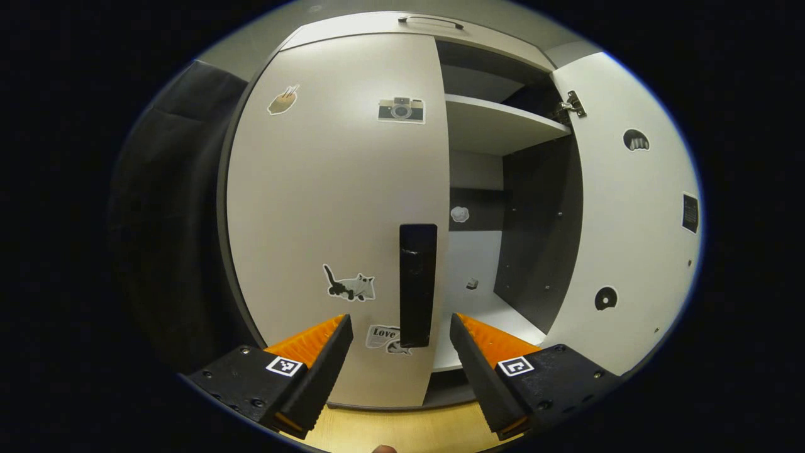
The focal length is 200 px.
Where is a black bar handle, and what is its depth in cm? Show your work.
Location: (417, 233)
Edges: (400, 285), (434, 285)
Apparent span = 434 - 400 = 34 px
Real span: about 2.9 cm
Depth = focal length * real span / apparent span = 200 * 2.9 / 34 = 17.1 cm
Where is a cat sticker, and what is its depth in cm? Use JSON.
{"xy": [350, 288], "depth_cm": 19.5}
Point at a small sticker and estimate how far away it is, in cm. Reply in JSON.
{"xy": [283, 101], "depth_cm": 15.5}
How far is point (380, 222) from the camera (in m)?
0.189
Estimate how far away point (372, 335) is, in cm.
20.7
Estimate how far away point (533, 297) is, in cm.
34.8
